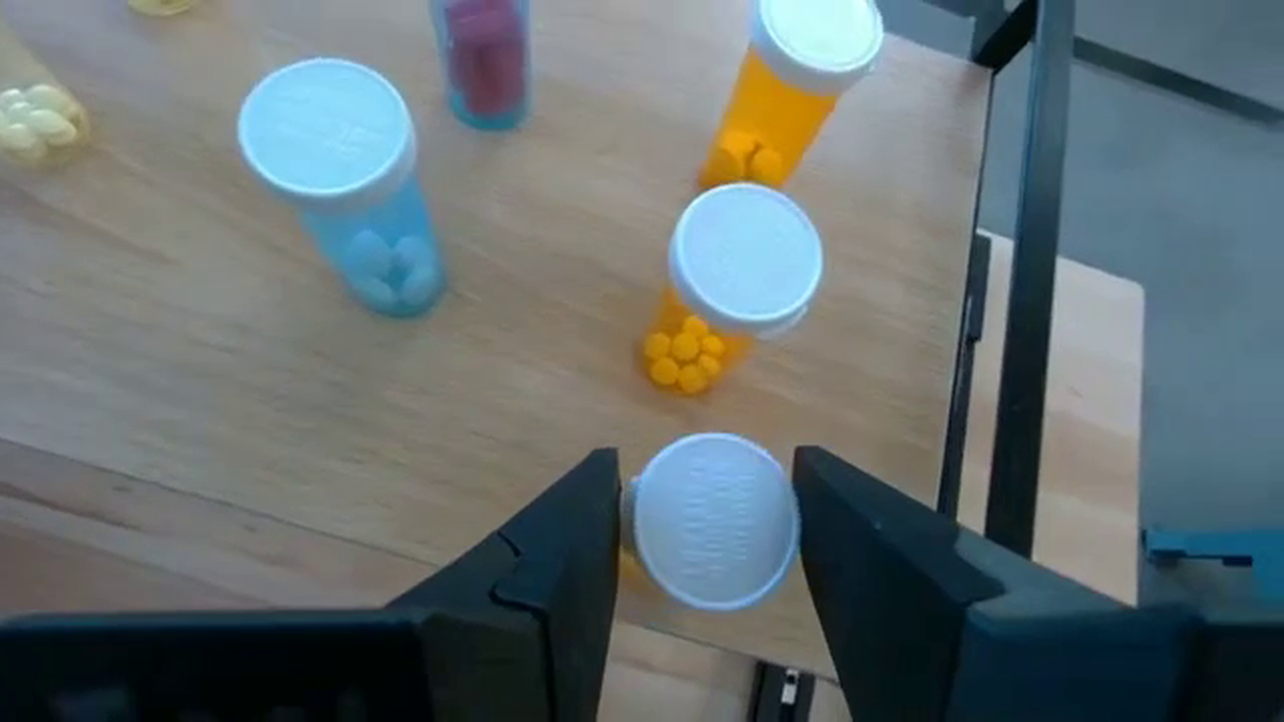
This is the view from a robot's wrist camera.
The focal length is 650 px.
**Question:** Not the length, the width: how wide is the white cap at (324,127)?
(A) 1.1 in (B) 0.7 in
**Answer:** A

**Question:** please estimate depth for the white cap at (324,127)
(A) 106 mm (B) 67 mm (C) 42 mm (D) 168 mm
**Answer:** A

